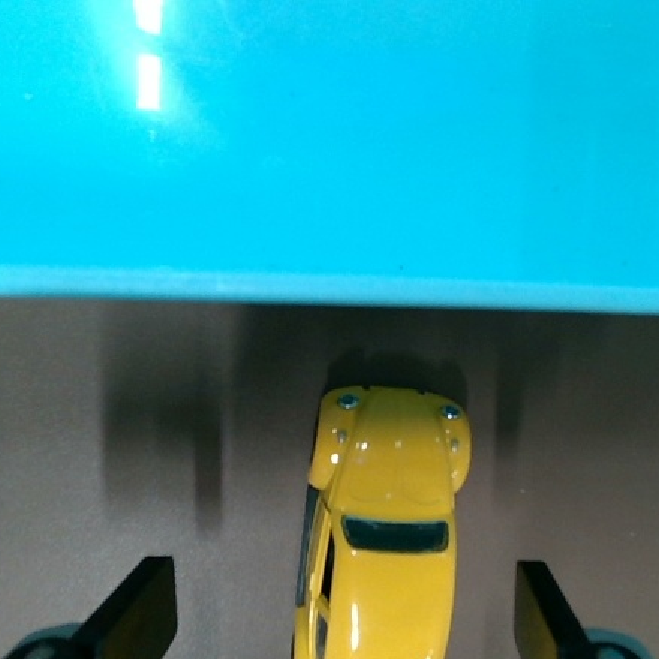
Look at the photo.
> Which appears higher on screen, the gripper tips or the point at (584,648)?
The gripper tips
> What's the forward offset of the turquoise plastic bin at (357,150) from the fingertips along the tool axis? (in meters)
0.03 meters
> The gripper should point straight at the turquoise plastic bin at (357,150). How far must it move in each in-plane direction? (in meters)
Right: 0.00 meters / up: 0.12 meters
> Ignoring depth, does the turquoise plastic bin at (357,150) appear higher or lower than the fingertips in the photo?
Higher
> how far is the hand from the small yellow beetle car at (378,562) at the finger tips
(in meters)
0.01 meters
